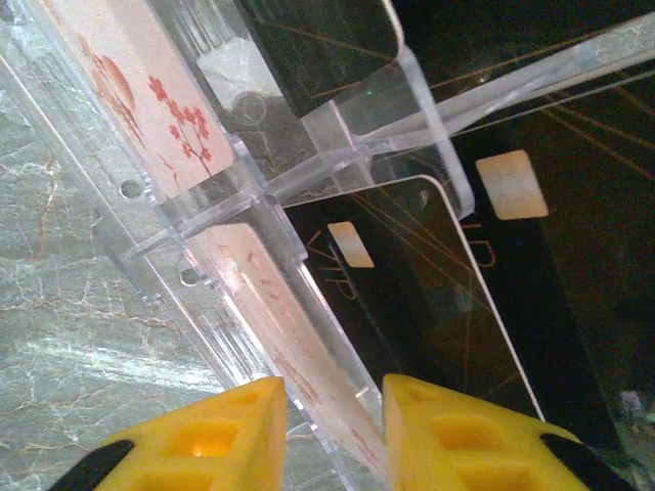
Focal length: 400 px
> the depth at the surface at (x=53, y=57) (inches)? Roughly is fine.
5 in
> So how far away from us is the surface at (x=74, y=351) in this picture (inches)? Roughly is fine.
6 in
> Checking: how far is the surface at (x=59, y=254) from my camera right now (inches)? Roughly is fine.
5 in
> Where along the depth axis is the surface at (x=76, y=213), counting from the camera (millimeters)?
137 mm
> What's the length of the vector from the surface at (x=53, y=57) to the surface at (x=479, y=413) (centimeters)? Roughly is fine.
15 cm
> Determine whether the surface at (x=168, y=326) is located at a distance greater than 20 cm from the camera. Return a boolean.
False
